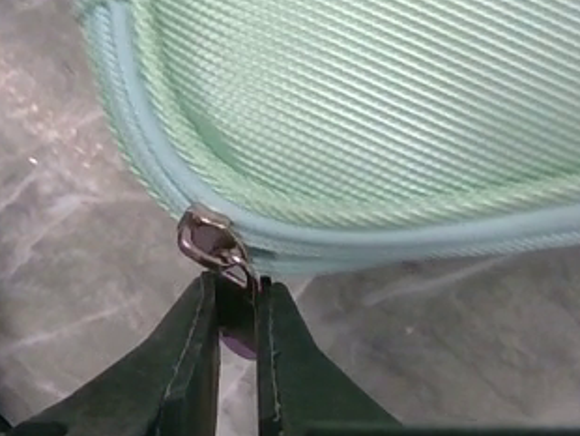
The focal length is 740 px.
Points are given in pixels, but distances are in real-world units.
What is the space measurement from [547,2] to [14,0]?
15.6cm

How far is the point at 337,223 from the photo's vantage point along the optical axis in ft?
0.377

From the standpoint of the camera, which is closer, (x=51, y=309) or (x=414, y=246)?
(x=414, y=246)

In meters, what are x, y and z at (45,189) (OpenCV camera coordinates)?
(-0.072, -0.008, 0.214)

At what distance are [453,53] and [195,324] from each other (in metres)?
0.058

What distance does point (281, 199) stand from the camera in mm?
115

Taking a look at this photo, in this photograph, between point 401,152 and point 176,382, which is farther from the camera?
point 401,152

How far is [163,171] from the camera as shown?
11.8 centimetres

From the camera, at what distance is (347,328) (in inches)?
8.58

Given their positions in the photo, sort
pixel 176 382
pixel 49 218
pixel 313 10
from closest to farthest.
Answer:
pixel 176 382 → pixel 313 10 → pixel 49 218

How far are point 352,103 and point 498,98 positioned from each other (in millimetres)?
22

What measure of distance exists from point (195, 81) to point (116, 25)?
0.015 metres

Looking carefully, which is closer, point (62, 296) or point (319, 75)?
point (319, 75)

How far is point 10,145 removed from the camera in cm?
21.2

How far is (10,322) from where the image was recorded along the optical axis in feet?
0.718

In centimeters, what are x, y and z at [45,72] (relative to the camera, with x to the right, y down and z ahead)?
(-7.1, -4.2, 21.0)

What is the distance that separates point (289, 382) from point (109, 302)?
5.37 inches

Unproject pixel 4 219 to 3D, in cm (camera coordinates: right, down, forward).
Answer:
(-8.5, 0.1, 21.5)

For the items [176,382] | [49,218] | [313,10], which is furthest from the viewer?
[49,218]

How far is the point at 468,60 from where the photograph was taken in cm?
11.2

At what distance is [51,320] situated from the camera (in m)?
0.219

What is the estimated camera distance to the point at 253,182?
117 mm
